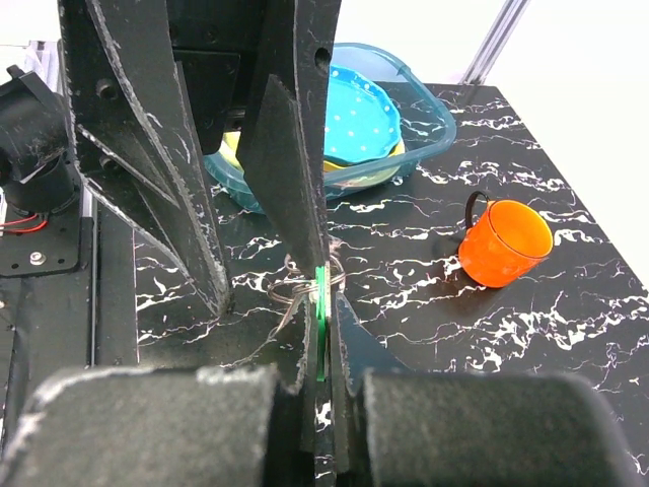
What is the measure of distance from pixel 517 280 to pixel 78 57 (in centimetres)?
55.4

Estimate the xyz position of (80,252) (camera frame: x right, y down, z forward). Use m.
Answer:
(-0.266, 0.005, 0.423)

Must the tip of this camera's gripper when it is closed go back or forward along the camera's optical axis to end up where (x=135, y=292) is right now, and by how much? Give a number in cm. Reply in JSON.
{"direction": "forward", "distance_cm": 26.8}

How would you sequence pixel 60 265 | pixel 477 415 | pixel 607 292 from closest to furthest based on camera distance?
pixel 477 415 < pixel 60 265 < pixel 607 292

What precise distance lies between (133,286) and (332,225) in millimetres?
247

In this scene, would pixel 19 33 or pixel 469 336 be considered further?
pixel 19 33

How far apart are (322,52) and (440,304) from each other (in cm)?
40.4

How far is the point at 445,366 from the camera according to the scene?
0.450 m

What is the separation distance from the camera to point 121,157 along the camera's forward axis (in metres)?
0.134

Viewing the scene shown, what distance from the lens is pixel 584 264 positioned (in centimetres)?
59.4

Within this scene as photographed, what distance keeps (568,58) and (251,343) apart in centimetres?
70.3

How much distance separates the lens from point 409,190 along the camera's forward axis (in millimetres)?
595

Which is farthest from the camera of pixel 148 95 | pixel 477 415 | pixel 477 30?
pixel 477 30

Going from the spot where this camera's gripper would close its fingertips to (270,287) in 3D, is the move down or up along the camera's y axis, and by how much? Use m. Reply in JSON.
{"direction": "down", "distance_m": 0.025}

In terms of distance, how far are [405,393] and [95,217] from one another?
1.663ft

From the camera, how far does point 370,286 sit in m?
0.486

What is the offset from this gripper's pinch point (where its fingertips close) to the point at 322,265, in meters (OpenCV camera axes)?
(0.000, -0.013, 0.003)

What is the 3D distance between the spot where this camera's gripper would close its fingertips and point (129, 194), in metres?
0.084

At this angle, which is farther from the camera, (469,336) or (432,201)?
(432,201)

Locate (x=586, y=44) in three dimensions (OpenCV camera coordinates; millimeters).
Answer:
(423, -334, 644)

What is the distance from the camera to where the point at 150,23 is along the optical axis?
0.346 ft

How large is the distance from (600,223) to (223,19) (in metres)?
0.715

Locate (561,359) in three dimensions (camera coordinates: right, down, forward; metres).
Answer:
(0.290, 0.139, 0.490)

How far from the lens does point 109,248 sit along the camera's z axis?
0.441 meters

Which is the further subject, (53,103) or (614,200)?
(614,200)

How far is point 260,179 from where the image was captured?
0.568 ft

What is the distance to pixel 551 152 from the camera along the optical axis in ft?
2.397
